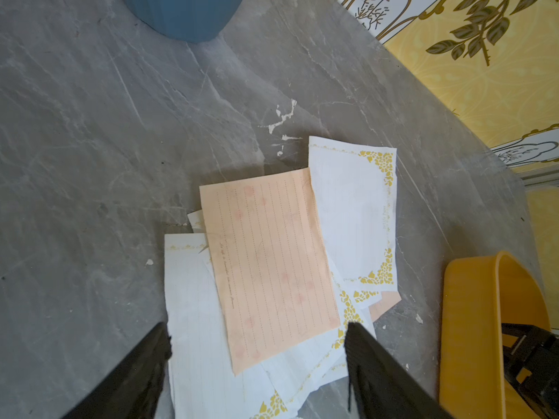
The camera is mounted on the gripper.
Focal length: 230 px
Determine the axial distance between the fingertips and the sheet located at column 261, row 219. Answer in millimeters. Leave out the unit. 120
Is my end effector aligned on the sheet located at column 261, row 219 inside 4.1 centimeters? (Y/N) Y
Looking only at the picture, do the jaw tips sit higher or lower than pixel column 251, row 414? higher
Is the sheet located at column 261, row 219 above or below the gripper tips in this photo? above
